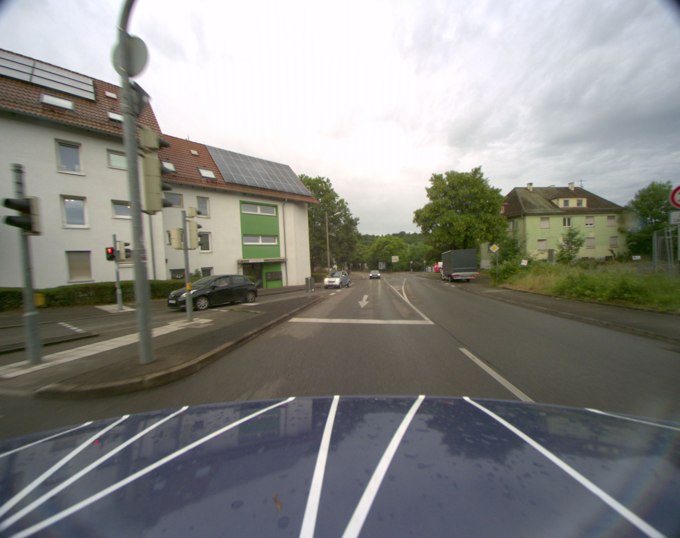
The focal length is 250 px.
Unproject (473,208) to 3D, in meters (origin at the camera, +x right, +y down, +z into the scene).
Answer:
(15.57, -7.11, 29.79)

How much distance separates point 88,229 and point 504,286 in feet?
78.6

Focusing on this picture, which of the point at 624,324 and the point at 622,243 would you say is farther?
the point at 622,243

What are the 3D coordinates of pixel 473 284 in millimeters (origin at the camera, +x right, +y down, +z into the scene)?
(12122, 1425, 23196)

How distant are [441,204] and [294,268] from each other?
63.6ft

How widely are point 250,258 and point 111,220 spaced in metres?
9.74

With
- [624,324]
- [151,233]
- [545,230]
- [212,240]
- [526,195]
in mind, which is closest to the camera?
[624,324]

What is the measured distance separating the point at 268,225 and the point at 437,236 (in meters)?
19.7

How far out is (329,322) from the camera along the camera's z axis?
7837 mm

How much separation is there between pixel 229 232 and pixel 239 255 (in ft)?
6.56

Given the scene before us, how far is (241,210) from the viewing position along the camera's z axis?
70.0 ft

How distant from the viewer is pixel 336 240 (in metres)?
44.1

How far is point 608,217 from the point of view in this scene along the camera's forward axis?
3509 cm

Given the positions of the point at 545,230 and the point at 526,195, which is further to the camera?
the point at 526,195

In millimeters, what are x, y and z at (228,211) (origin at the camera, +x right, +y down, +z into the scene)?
(-9233, -4676, 20549)

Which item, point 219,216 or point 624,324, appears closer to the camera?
point 624,324

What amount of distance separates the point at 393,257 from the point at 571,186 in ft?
137

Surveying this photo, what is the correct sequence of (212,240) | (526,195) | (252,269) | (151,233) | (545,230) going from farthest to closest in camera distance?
(526,195) → (545,230) → (252,269) → (212,240) → (151,233)

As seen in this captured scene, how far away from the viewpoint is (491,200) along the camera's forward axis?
2899cm

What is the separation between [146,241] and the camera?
1449cm

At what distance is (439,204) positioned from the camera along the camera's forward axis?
31.2 meters

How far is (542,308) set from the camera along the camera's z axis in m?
8.95

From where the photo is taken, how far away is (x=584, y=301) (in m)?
9.35
